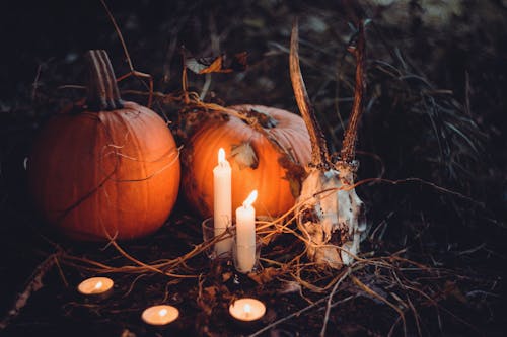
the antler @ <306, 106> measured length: 0.18 m.
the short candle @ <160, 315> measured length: 0.04 m.
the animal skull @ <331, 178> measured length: 0.30 m.
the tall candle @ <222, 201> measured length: 0.13 m.
